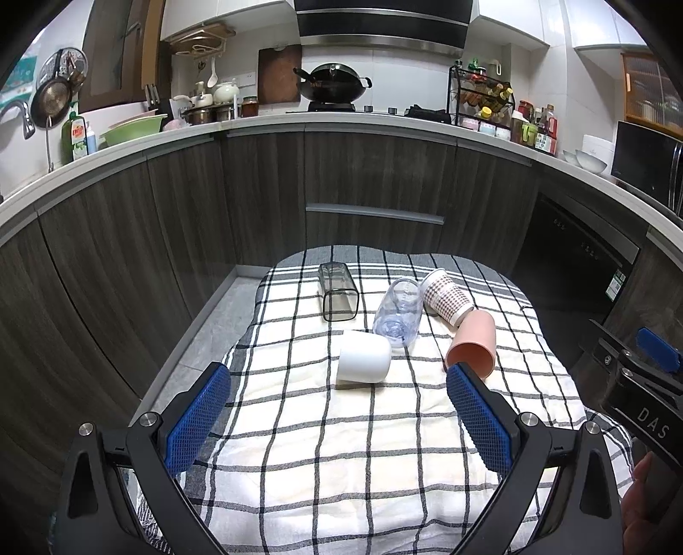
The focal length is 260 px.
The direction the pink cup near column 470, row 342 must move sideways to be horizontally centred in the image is left.
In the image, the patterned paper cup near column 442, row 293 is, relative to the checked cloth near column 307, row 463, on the right.
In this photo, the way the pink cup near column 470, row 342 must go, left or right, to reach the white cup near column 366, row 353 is left.
